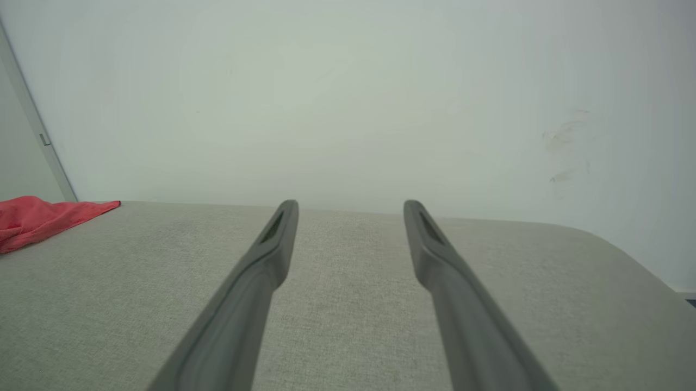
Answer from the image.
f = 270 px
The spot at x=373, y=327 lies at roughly 25.1 cm from the camera.
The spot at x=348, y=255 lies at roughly 35.2 cm from the camera.
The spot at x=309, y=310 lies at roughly 26.8 cm from the camera.
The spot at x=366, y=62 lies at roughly 55.6 cm from the camera.
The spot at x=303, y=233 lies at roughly 40.8 cm from the camera.
